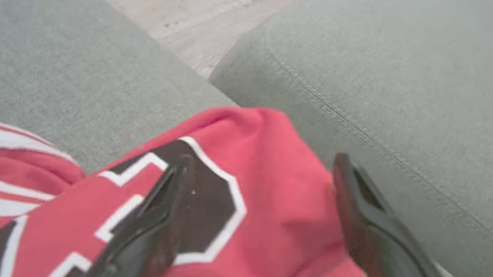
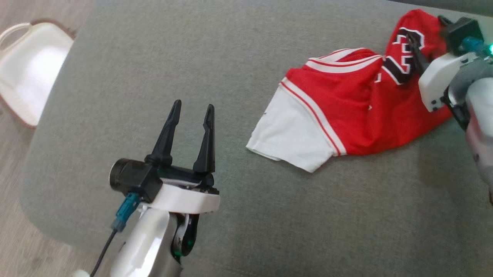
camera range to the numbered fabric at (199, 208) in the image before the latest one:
4.3 in
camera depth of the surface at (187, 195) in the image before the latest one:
3.8 in
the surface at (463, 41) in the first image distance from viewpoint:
18.5 in
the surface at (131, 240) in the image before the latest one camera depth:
3.0 in
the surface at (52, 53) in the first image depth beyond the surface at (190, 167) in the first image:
4.6 in
